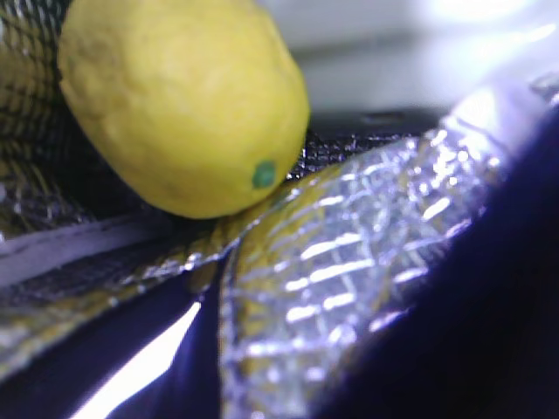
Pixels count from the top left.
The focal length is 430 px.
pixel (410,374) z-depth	6 centimetres
